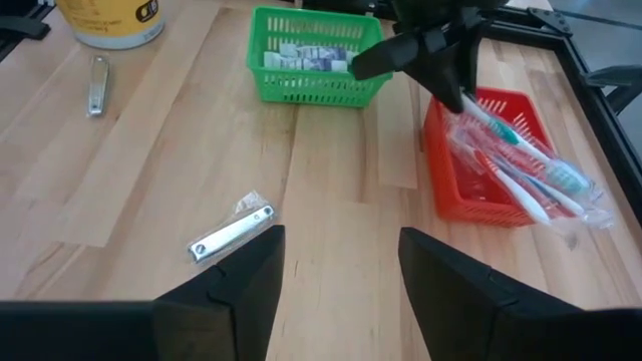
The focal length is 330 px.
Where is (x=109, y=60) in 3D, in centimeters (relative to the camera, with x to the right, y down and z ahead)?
(-24.5, -14.3, 37.9)

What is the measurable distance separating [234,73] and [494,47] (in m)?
0.40

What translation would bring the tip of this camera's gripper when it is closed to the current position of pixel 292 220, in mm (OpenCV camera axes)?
(-35, 16, 192)

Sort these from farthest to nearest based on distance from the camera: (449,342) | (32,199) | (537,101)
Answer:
(537,101) → (32,199) → (449,342)

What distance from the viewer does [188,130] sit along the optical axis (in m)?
0.34

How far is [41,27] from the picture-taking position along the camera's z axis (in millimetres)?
384

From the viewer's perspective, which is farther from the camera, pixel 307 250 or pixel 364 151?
pixel 364 151

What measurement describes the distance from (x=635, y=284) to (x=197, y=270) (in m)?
0.41

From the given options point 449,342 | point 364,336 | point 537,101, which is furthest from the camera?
point 537,101

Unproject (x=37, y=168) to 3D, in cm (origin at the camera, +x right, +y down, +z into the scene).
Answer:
(-25.6, -1.2, 29.4)

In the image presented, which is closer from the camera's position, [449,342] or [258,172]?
[449,342]

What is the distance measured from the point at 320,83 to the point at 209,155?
13.8 cm

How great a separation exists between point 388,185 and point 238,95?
0.20m

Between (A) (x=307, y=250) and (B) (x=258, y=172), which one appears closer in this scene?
(A) (x=307, y=250)

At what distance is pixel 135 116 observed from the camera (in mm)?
341

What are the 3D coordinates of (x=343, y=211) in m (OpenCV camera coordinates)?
(0.024, 0.027, 0.313)

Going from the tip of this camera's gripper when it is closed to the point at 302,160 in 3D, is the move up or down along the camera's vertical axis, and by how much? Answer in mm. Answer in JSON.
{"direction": "up", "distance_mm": 41}

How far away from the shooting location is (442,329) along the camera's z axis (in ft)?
0.26

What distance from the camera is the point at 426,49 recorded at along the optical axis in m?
0.27

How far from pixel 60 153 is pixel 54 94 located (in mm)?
83

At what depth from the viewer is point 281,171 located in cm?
32.8

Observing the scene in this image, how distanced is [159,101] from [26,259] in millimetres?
189

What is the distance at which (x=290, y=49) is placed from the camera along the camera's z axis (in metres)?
0.40

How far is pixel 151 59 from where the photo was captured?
38.8cm

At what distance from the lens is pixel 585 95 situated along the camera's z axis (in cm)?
45.0

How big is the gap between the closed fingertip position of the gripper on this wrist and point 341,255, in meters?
0.19

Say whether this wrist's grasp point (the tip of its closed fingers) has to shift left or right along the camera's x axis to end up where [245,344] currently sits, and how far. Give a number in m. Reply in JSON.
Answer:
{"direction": "left", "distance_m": 0.026}
